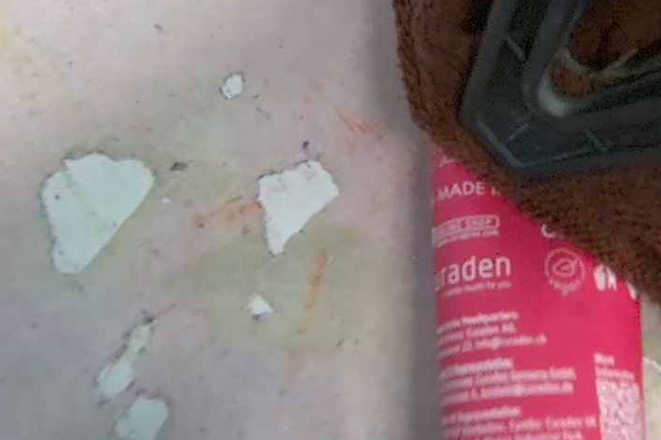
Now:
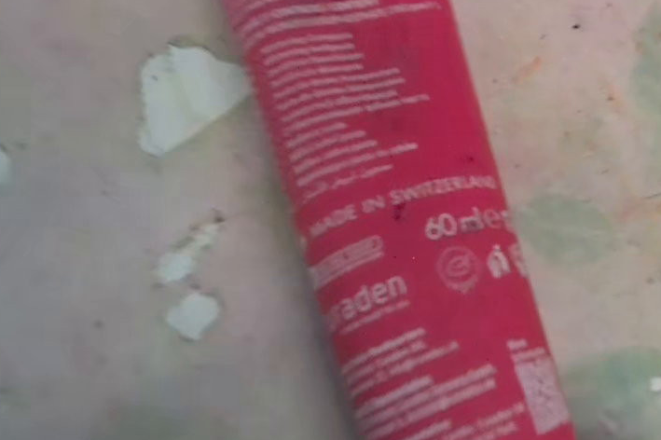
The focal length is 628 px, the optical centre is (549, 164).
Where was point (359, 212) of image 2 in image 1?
moved
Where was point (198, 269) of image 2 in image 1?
[138, 375]
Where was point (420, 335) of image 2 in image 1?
moved
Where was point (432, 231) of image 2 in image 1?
moved
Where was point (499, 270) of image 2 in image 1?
moved
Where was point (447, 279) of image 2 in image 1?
moved
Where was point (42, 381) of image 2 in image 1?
out of view
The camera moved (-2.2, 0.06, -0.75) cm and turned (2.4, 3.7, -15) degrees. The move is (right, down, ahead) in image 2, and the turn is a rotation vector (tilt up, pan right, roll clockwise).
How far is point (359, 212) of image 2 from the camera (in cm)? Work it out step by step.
In image 1: it moved, so can't triangulate
Estimated depth ~ 9.5 cm
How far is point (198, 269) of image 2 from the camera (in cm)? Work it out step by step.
In image 1: (138, 375)
Lens distortion: small, but non-square pixels can throw off triangulation
Estimated depth ~ 10.5 cm
